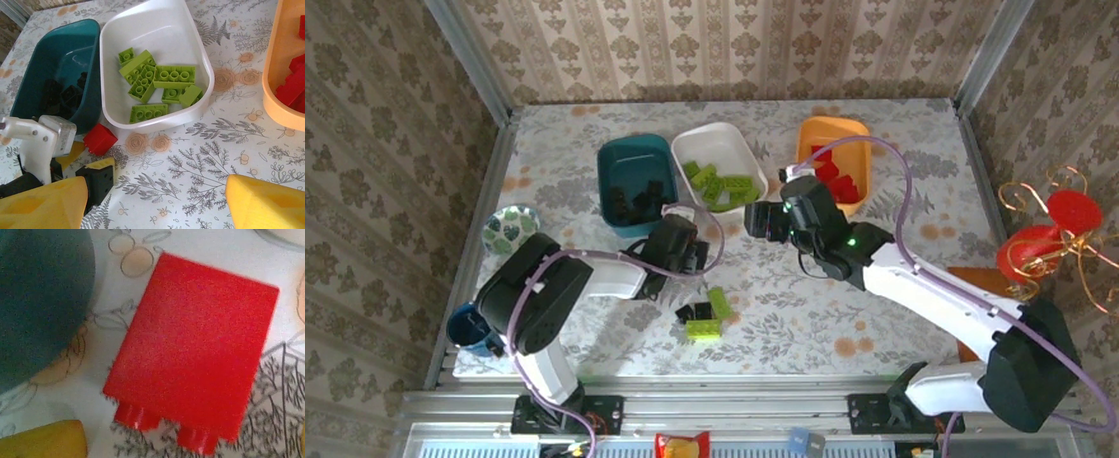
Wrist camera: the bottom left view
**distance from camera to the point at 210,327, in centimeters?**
That's 7.3 cm.

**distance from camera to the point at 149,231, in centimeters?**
That's 11.6 cm.

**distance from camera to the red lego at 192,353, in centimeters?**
That's 7.2 cm.

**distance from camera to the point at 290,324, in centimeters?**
That's 10.1 cm.

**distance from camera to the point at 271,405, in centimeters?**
That's 9.6 cm.

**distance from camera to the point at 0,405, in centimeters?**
That's 10.8 cm.

